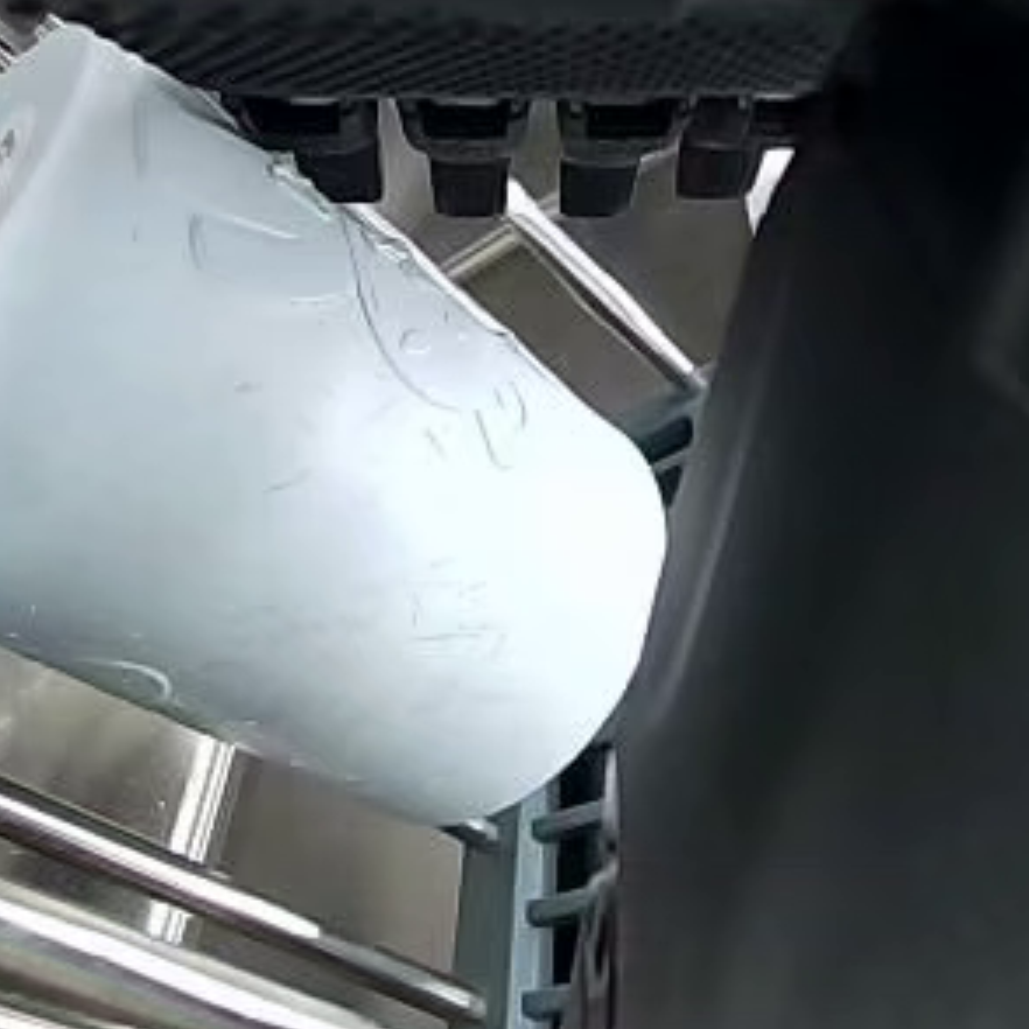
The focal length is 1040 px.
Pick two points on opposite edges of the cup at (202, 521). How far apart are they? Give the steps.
Physical size ≈ 6.7 cm
Opposite edges: (111, 691), (367, 216)
Size in the image = √((367 − 111)² + (691 − 216)²) = 540 px
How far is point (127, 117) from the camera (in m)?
0.112
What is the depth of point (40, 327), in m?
0.106
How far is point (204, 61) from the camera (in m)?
0.073
